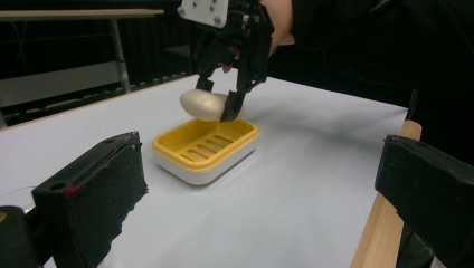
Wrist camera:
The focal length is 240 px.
- the pale soap at (206, 105) depth: 26.6 cm
- width of the pale soap at (206, 105): 3.2 cm
- longest side of the pale soap at (206, 105): 4.9 cm
- straight-line distance the slotted dish at (205, 150) to the pale soap at (206, 105): 8.4 cm
